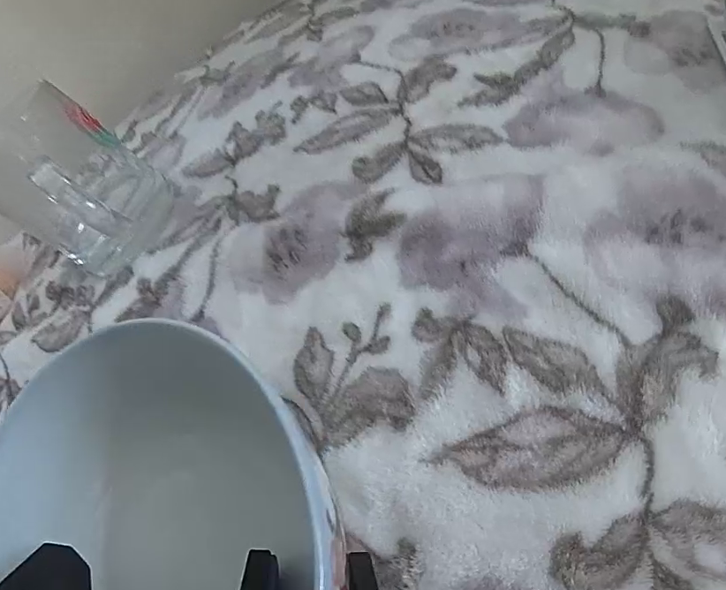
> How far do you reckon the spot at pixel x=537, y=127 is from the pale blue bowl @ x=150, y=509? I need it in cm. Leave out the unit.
21
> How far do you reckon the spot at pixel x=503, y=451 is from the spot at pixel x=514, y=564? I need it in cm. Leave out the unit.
3
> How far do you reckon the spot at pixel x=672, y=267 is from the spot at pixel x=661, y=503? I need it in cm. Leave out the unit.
8
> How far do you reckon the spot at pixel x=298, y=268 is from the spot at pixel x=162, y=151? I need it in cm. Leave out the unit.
21
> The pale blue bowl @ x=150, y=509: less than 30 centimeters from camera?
yes
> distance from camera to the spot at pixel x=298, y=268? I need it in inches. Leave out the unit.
9
